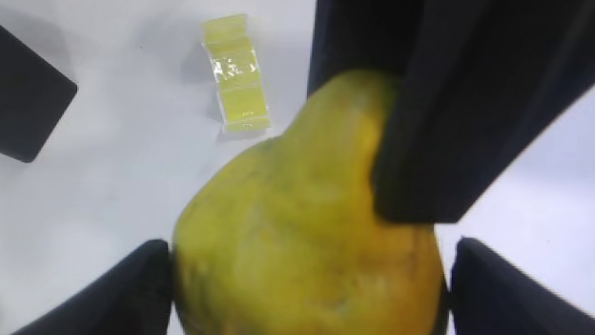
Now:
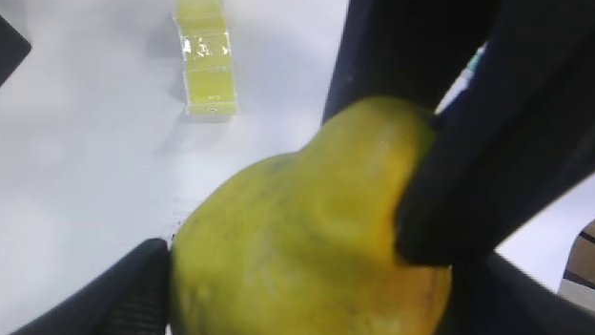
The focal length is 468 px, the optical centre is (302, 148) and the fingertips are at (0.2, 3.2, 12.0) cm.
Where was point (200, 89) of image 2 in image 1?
[234, 107]
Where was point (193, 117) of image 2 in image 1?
[229, 135]
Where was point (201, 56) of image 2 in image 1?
[232, 76]
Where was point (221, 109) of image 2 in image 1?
[255, 123]
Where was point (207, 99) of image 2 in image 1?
[241, 116]
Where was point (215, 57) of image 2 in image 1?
[245, 75]
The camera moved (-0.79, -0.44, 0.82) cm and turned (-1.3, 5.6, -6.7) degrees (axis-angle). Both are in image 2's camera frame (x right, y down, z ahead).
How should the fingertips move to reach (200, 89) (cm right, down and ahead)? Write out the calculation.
Match in image 1: (234, 107)
Lens distortion: small
Without the rotation = (234, 107) rotated by (1.3, -5.6, 6.7) degrees = (192, 85)
Shift in x = 192 − 200 = -8 px, too small to triangulate
Estimated depth ≈ 34.9 cm
Right of the camera = (x − centre x) × depth / focal length = (200 − 302) × 34.9 / 468 = -7.6 cm
Down from the camera = (y − centre y) × depth / focal length = (89 − 148) × 34.9 / 468 = -4.4 cm
From the fingertips = (right, down, depth) − fingertips = (-7.6, -4.4, 34.9) − (0.2, 3.2, 12.0) = (-7.8, -7.6, 22.9) cm
If I closed now, would that point be between the fingertips? no
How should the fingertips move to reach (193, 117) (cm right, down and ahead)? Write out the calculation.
Match in image 1: (229, 135)
Lens distortion: small
Without the rotation = (229, 135) rotated by (1.3, -5.6, 6.7) degrees = (184, 113)
Shift in x = 184 − 193 = -9 px, too small to triangulate
Estimated depth ≈ 35.7 cm
Right of the camera = (x − centre x) × depth / focal length = (193 − 302) × 35.7 / 468 = -8.3 cm
Down from the camera = (y − centre y) × depth / focal length = (117 − 148) × 35.7 / 468 = -2.4 cm
From the fingertips = (right, down, depth) − fingertips = (-8.3, -2.4, 35.7) − (0.2, 3.2, 12.0) = (-8.5, -5.6, 23.7) cm
If I closed now, would that point be between the fingertips? no
